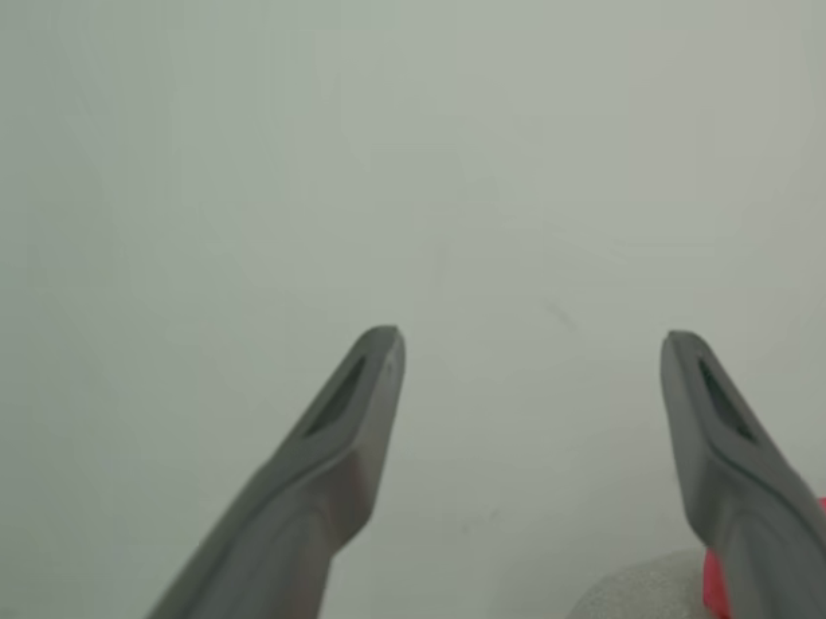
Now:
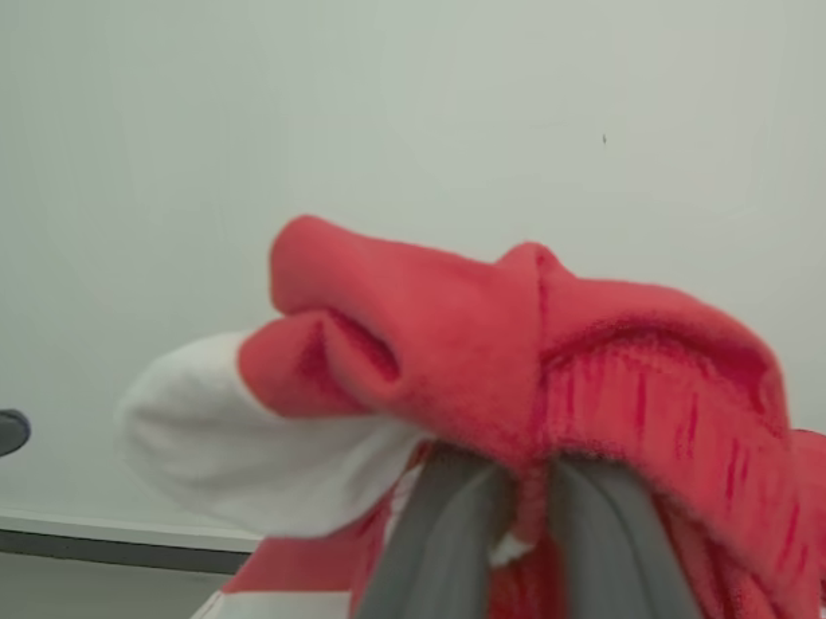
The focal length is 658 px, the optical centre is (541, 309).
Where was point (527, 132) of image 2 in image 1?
[439, 126]
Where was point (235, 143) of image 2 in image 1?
[52, 140]
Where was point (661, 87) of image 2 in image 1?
[600, 74]
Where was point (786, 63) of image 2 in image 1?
[742, 48]
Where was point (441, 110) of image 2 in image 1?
[329, 99]
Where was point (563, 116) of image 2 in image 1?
[483, 107]
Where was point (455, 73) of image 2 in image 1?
[347, 52]
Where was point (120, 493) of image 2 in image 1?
out of view
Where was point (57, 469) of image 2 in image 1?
out of view
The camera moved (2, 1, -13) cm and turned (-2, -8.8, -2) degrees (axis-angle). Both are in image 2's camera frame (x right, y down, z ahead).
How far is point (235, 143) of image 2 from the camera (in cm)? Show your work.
Match in image 1: (52, 140)
Lens distortion: too large to triangulate
Depth by eye ≈ 71.6 cm
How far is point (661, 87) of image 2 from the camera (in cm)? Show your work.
Match in image 1: (600, 74)
Lens distortion: small
With the camera's turn undone = (600, 74) rotated by (2, 8.8, 2) degrees = (715, 45)
Disparity in x = 715 - 661 = 54 px
Pixels from centre = 715 - 541 = 174 px
Depth = (focal length × move right - pixels from centre × move ahead) / disparity = (658 × 2 - 174 × (-13)) / 54 = (1316 - (-2262)) / 54 = 3578 / 54 = 66.3 cm
